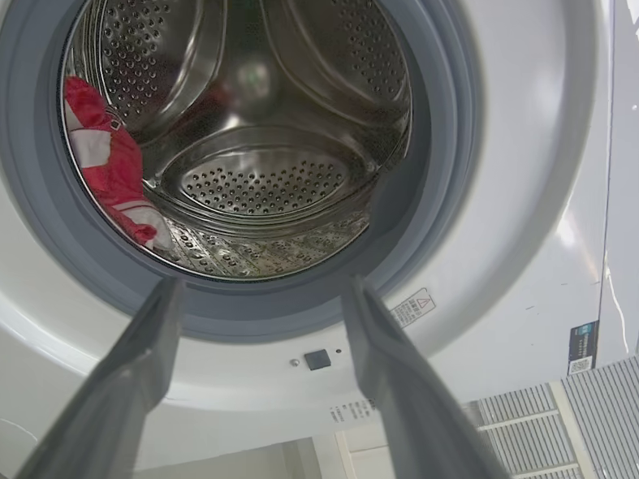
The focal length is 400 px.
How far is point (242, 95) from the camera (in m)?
0.620
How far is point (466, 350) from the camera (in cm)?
35.9
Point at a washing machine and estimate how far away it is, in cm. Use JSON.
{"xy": [366, 122], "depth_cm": 62.5}
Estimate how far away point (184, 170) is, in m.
0.689
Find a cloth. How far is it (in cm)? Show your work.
Location: (106, 152)
Opposite edges: (75, 76), (145, 246)
Span in pixels = √((145 − 75)² + (246 − 76)²) = 184 px
Actual span ≈ 19.9 cm
Distance from the camera = focal length × actual span ÷ span in pixels = 400 × 19.9 ÷ 184 = 43.3 cm
